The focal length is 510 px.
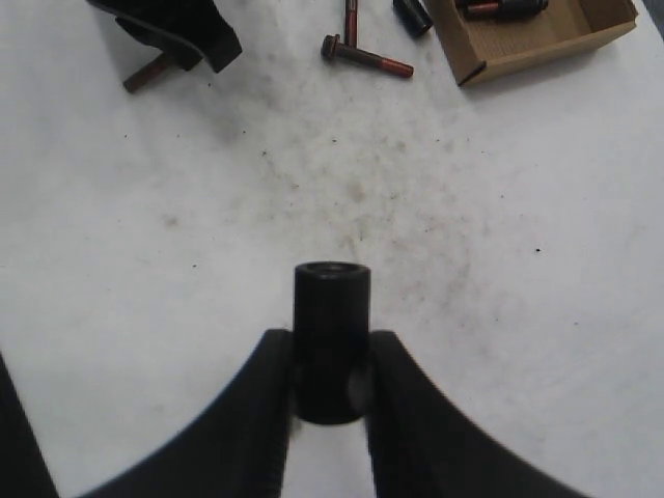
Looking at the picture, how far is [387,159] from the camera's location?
39.1 cm

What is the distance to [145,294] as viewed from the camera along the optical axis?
1.102 ft

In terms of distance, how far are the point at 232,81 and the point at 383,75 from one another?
117 millimetres

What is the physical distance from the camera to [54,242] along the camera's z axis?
12.95 inches

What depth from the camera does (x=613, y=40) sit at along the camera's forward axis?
1.513 ft

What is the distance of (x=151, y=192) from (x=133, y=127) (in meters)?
0.05

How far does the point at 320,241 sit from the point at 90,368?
169 millimetres

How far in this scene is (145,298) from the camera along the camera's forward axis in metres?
0.34

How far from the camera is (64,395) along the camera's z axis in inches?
12.40

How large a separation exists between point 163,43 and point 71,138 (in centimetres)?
9.0

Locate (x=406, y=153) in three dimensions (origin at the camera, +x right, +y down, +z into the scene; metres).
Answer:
(0.057, -0.057, 0.396)

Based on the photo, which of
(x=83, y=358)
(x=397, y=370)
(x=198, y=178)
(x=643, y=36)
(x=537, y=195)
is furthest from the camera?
(x=643, y=36)

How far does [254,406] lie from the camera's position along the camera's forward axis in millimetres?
83

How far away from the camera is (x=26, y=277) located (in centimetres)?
32.2

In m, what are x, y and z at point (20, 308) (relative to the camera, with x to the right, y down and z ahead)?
(-0.193, 0.051, 0.318)

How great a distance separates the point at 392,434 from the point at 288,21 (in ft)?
1.20

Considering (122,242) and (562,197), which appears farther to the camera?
(562,197)

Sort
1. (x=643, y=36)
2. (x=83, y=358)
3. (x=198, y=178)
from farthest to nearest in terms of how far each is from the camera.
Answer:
(x=643, y=36) > (x=198, y=178) > (x=83, y=358)

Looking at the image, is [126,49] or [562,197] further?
[562,197]

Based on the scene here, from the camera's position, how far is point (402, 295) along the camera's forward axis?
1.228 feet

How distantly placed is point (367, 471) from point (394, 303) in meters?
0.11

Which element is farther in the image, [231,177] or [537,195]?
[537,195]

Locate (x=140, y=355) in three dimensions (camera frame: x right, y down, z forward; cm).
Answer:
(-12.3, 8.2, 32.9)
